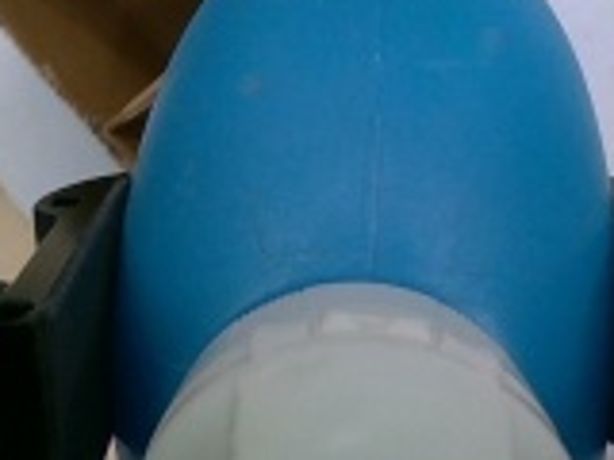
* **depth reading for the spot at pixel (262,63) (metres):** 0.093
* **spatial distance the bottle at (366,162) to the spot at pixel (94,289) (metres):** 0.032
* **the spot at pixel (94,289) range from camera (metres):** 0.090
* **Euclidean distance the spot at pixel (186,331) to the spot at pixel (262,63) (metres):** 0.031
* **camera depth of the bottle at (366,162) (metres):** 0.086
